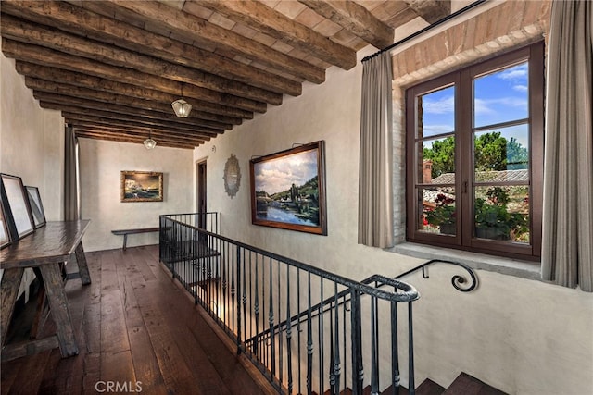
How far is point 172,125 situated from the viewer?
4980mm

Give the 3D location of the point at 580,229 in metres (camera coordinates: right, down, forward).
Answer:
(1.52, 0.17, 1.37)

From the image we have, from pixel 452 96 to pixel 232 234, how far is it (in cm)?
453

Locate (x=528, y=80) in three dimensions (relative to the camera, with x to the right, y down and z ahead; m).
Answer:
(1.60, -0.81, 1.76)

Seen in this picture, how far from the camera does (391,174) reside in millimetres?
2316

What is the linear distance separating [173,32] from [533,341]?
11.8 ft

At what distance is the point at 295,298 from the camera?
3.58 m

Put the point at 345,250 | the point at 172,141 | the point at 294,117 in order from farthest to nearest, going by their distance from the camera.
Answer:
the point at 172,141 → the point at 294,117 → the point at 345,250

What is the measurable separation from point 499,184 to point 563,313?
874 mm

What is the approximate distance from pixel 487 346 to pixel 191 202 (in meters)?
7.17

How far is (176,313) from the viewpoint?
2688mm

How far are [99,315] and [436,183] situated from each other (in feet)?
11.6

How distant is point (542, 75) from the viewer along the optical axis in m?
1.68

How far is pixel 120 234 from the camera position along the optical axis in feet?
20.3

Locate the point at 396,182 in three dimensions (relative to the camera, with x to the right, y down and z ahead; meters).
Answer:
(0.94, -0.14, 2.41)

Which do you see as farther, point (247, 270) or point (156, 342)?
point (247, 270)

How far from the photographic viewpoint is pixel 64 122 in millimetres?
4652

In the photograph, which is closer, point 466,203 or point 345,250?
point 466,203

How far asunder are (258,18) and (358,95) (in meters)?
1.25

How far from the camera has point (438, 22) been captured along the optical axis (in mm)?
1981

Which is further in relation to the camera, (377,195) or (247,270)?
(247,270)

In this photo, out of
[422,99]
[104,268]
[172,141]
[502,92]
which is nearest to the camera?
[502,92]

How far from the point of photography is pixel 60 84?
3262mm
